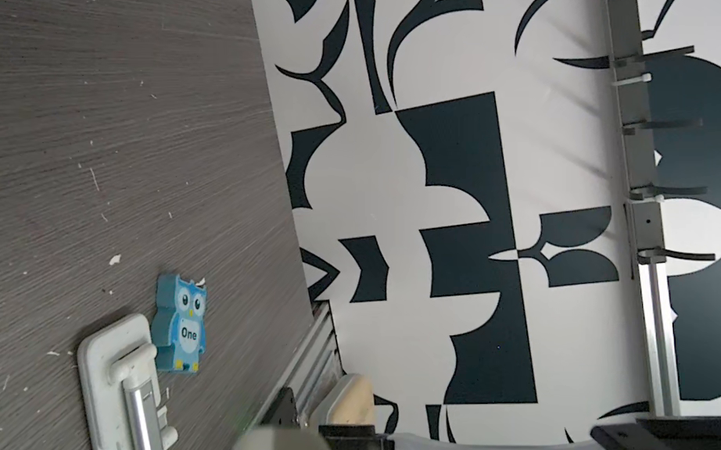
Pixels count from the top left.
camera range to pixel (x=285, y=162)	79.2 cm
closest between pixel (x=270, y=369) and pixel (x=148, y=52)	Pixel (x=148, y=52)
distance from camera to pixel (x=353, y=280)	81.8 cm
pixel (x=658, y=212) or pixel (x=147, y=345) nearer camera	Pixel (x=147, y=345)
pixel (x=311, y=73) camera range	75.2 cm
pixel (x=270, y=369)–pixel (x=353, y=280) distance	24.0 cm
